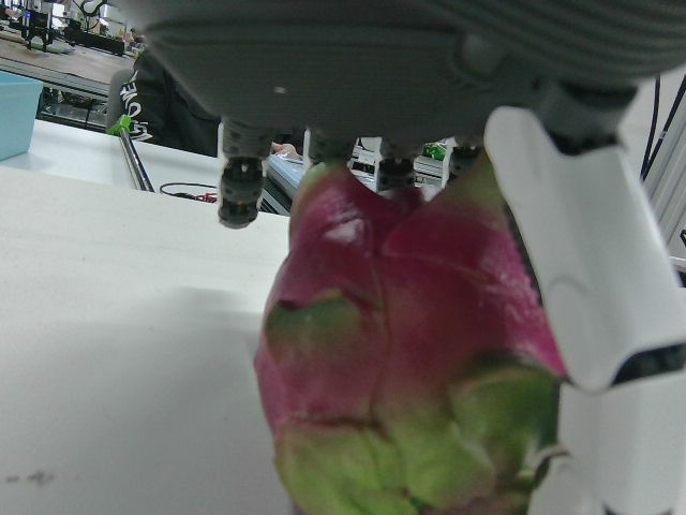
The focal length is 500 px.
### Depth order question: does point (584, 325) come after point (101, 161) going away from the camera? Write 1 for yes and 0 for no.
0

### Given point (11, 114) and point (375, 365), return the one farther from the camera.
Point (11, 114)

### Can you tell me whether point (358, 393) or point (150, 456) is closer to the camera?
Point (358, 393)

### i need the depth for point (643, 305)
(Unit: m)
Approximately 0.07 m

